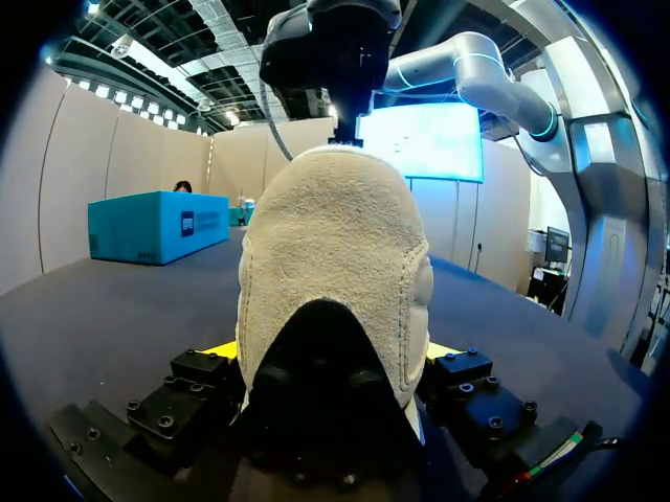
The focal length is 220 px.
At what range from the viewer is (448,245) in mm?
2045

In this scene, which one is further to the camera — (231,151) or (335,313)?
(231,151)

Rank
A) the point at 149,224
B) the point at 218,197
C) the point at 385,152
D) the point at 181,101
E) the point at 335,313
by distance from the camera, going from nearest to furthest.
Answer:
1. the point at 335,313
2. the point at 149,224
3. the point at 218,197
4. the point at 385,152
5. the point at 181,101

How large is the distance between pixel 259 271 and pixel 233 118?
6548 millimetres

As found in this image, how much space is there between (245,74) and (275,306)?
16.908ft

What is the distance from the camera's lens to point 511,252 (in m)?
2.001

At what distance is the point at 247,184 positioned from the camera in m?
2.315

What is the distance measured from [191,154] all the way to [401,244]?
2.952 meters

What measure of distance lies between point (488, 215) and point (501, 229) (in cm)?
25.3

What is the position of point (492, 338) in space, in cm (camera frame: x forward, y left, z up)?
(16.7, -15.9, -8.2)

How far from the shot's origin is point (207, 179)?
7.869 ft

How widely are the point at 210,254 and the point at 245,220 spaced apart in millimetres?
1425

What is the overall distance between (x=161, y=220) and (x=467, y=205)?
8.176 feet

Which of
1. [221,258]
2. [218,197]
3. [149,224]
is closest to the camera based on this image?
[149,224]

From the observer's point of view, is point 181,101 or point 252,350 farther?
point 181,101

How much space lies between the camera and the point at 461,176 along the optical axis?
1321 mm

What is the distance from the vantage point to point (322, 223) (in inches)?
2.23

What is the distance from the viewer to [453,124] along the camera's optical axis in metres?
1.272

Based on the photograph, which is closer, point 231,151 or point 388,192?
point 388,192

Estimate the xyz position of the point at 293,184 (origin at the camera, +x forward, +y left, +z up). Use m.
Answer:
(0.057, 0.011, 0.019)

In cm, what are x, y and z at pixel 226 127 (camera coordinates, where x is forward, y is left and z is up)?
(491.1, 297.7, 361.9)

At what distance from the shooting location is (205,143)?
7.406 ft

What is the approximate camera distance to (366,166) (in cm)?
5.6
